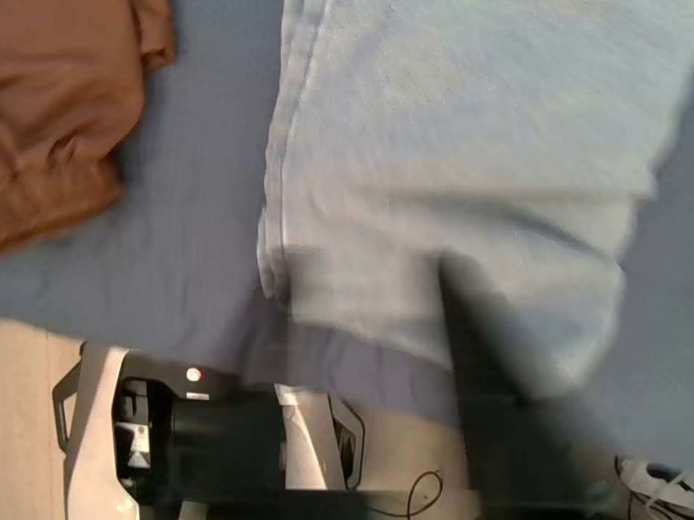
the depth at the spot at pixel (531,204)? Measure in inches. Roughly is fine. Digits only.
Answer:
11
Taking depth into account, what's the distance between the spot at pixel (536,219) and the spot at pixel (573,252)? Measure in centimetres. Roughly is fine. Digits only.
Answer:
3
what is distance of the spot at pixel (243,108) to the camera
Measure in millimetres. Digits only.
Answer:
329
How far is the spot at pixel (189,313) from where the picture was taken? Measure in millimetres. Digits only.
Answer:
394
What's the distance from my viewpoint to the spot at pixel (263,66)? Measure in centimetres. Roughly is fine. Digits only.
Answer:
32
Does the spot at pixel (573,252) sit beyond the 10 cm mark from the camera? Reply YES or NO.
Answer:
YES
